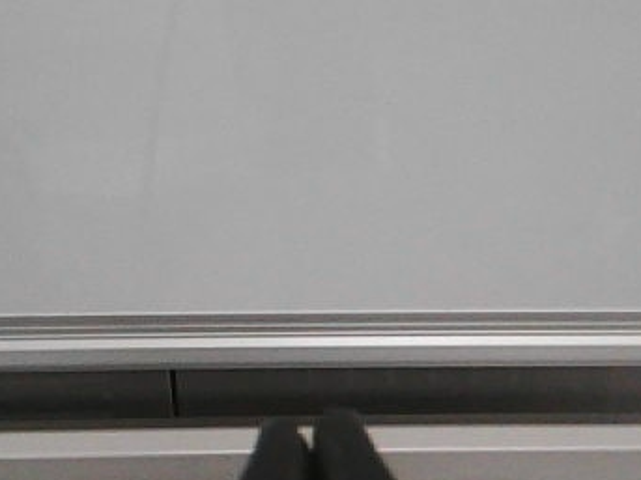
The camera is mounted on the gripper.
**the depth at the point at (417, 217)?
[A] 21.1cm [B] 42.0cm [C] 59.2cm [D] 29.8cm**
D

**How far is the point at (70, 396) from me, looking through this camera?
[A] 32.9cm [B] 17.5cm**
A

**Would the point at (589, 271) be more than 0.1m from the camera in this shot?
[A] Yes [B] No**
A

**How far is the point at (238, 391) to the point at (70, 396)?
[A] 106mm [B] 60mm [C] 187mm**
B

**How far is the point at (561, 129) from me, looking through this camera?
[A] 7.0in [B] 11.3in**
B

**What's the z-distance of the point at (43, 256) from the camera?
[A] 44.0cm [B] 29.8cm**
B

